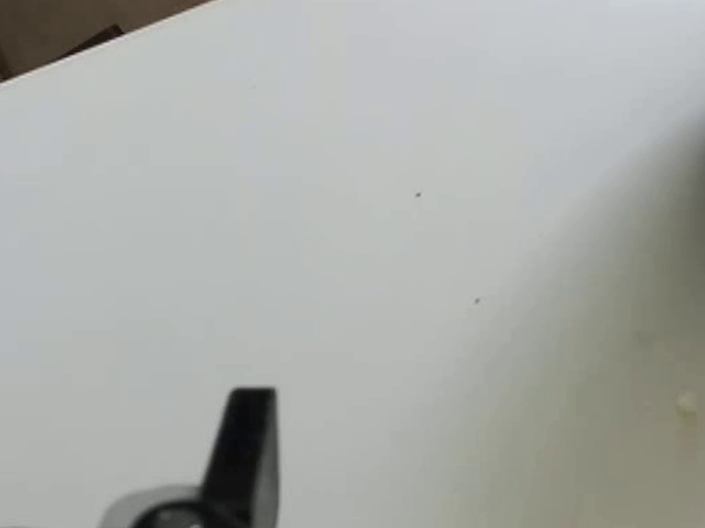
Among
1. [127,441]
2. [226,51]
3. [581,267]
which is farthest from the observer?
[581,267]

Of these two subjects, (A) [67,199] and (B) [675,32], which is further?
(B) [675,32]

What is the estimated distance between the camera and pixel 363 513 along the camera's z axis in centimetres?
32.3

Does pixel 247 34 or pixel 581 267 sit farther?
pixel 581 267

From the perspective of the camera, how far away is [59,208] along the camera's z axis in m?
0.308

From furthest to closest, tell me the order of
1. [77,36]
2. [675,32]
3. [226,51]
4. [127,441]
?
[77,36]
[675,32]
[226,51]
[127,441]

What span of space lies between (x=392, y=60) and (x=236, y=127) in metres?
0.061

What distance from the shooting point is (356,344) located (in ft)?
1.084

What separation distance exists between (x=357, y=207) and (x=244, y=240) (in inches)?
1.60

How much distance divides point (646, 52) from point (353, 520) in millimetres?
206

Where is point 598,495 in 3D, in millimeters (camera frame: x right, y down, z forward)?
(86, 82, 349)

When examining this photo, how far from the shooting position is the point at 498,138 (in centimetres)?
35.8

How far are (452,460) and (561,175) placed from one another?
110 mm

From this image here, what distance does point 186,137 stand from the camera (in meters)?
0.323

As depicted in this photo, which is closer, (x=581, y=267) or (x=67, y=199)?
(x=67, y=199)

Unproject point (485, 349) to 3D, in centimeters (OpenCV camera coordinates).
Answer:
(4.6, 3.0, 34.4)

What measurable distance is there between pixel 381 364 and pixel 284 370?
33 mm

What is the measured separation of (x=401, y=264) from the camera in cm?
33.9

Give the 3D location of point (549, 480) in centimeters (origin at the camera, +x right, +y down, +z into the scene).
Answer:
(6.8, 7.5, 34.4)

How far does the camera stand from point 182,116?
0.324 metres

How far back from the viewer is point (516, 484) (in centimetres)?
34.0

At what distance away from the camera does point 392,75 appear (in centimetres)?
34.9

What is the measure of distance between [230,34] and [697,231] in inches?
7.32
